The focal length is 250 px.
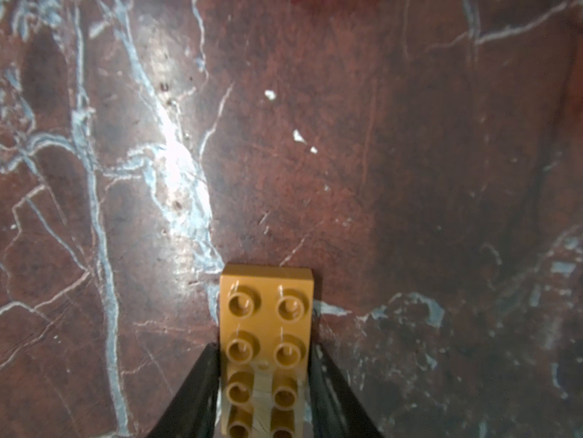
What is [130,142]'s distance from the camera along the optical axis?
0.259 feet

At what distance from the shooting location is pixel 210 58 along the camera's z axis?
0.075 meters

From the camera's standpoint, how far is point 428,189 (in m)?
0.087

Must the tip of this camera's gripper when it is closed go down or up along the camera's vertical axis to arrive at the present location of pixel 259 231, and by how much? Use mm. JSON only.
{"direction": "up", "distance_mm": 45}

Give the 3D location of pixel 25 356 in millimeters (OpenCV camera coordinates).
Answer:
(-118, 57, 96)

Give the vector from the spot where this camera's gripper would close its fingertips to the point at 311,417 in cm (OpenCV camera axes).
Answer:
(1.9, 2.8, 1.0)

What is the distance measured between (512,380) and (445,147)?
87mm

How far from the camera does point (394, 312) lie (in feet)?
0.316

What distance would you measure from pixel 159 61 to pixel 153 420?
0.448ft

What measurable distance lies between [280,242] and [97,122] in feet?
0.246

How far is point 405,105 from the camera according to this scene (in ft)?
0.267

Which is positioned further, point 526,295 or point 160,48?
point 526,295

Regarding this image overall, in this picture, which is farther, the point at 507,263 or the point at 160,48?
the point at 507,263

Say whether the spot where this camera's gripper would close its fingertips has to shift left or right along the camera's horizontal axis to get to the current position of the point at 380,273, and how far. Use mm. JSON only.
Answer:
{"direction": "right", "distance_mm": 42}

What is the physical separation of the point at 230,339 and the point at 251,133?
6.6 cm

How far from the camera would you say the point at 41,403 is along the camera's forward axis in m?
0.101

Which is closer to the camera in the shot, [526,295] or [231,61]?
[231,61]

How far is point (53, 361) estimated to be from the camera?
9.7 centimetres

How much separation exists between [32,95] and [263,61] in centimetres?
8.0

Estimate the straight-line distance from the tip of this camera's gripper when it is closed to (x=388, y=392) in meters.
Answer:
0.052

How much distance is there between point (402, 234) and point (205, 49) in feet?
0.285

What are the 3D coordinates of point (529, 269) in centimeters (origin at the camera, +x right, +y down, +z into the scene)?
(8.1, 1.6, 9.5)

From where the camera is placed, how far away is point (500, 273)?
3.74 inches

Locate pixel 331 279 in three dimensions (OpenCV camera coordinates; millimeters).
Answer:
(14, 21, 93)

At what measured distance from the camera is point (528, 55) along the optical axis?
8.0 centimetres
